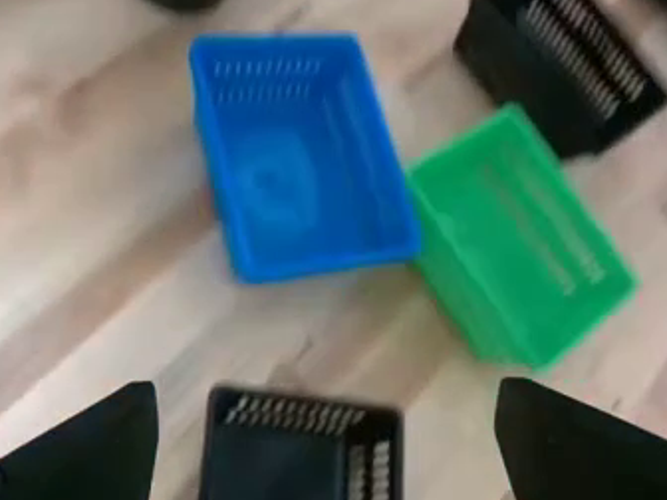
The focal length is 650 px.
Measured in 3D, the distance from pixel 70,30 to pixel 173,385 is 24.6 cm.
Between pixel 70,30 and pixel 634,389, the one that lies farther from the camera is pixel 634,389.
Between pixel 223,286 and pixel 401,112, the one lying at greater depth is pixel 401,112.
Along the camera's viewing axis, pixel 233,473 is 36.2 cm out.
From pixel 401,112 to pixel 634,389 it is 27.5 cm.
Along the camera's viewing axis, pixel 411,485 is 40.5 cm out.
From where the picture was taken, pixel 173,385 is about 36.7 cm away.
